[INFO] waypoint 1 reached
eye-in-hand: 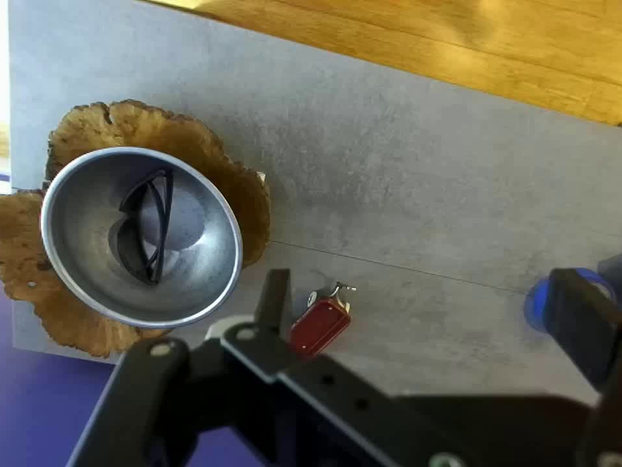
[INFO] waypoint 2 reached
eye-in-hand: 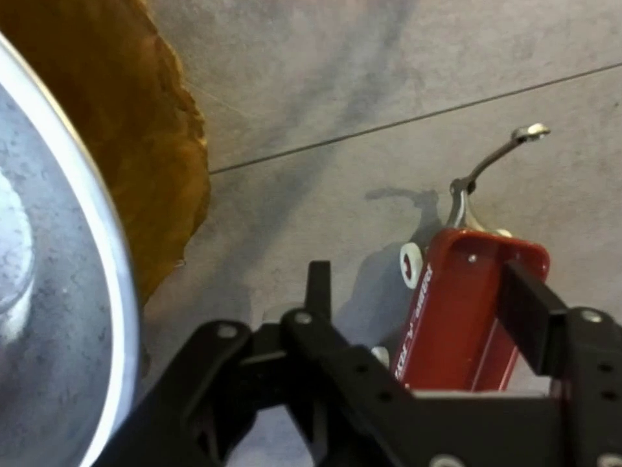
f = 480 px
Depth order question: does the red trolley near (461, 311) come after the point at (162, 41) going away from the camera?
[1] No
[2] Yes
2

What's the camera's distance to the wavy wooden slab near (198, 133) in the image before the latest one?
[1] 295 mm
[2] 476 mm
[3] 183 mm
2

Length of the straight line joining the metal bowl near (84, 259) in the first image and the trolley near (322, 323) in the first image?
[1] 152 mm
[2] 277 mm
2

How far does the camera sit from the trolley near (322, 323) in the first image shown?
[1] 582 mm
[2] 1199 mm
1

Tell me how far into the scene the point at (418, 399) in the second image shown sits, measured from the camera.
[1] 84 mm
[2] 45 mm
1

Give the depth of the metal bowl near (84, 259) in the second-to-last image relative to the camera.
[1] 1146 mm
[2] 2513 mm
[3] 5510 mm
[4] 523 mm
4

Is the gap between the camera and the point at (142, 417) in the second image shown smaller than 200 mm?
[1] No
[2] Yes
2

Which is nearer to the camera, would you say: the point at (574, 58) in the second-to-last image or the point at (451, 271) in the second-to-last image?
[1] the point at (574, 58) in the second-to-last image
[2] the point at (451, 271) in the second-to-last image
2

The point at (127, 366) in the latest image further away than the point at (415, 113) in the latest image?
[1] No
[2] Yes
1

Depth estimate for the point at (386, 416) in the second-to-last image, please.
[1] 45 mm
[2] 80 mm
2

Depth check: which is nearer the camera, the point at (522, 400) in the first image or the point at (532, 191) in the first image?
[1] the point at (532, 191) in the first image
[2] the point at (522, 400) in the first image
2

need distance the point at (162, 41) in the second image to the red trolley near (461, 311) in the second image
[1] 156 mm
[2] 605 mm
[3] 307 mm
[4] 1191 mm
1

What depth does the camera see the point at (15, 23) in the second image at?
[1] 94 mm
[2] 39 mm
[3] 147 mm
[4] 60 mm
3

